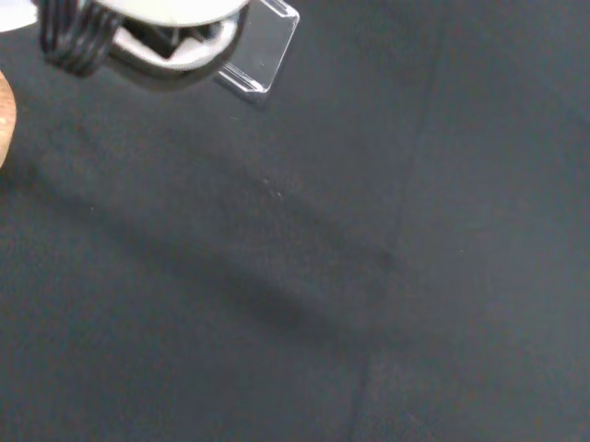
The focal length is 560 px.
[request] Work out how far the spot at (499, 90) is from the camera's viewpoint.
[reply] 598 mm
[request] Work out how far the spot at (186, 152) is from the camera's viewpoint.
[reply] 355 mm
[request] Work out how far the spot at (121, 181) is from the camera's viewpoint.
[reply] 324 mm
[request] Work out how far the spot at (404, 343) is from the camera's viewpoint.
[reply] 392 mm
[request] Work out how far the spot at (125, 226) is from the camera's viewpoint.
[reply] 315 mm
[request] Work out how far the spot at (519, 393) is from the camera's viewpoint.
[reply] 436 mm
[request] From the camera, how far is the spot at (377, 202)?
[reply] 432 mm
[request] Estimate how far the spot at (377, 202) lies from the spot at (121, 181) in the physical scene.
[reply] 196 mm
